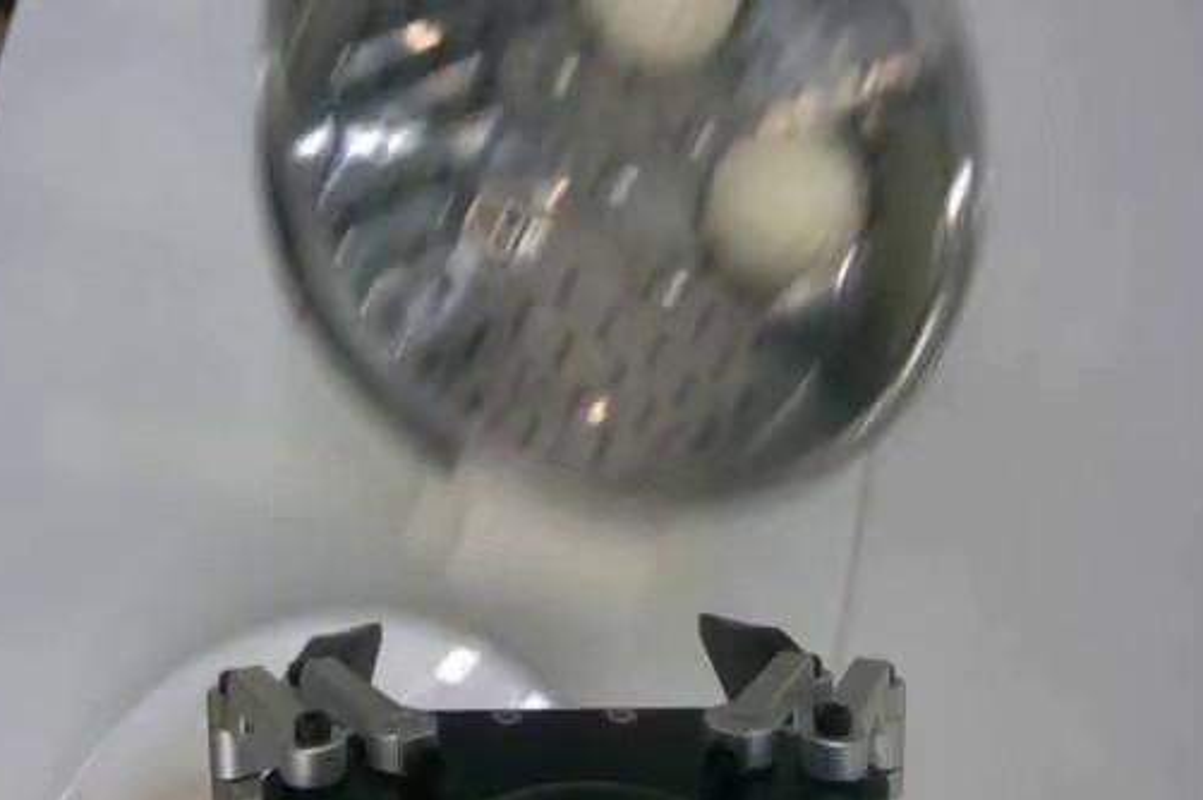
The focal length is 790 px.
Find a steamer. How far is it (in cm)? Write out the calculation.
Location: (456, 336)
Edges: (283, 250), (971, 250)
Apparent span = 971 − 283 = 688 px
True span ≈ 28.9 cm
Distance = focal length × true span ÷ apparent span = 790 × 28.9 ÷ 688 = 33.2 cm
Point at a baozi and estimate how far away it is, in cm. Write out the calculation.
Location: (782, 207)
Edges: (707, 241), (857, 166)
Apparent span = √((857 − 707)² + (241 − 166)²) = 168 px
True span ≈ 7.5 cm
Distance = focal length × true span ÷ apparent span = 790 × 7.5 ÷ 168 = 35.3 cm
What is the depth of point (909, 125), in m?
0.358
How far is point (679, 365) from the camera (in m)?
0.363
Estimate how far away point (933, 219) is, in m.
0.345
